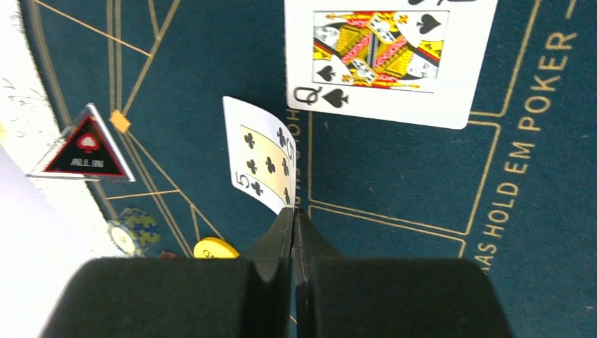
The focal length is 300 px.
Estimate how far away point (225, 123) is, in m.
0.190
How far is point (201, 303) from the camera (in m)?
0.031
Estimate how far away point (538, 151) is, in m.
0.126
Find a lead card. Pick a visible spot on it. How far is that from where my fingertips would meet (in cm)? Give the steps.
Where the fingertips would meet: pixel (295, 210), depth: about 14.9 cm
Lead card: pixel (384, 56), depth: about 13.6 cm
Ahead = object depth - fingertip depth = 13.6 - 14.9 = -1.3 cm
Right of the fingertips: about 4.0 cm
Down from the fingertips: about -7.1 cm
Total distance = sqrt(ahead^2 + right^2 + down^2) = sqrt((-1.3)^2 + 4.0^2 + (-7.1)^2) = 8.3 cm
